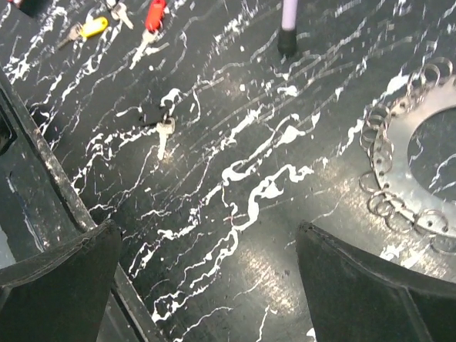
Prompt: To sit in the horizontal centre of the image, should the red key at pixel (x=152, y=22) move right or left?
Response: Right

Prompt: If the gripper moves 60 cm forward, will its fingertips overshoot the red key at pixel (x=152, y=22)?
Response: Yes

Prompt: How should the gripper move laterally to back off from the yellow key at pixel (x=94, y=27): to the right or to the left?
Response: Right

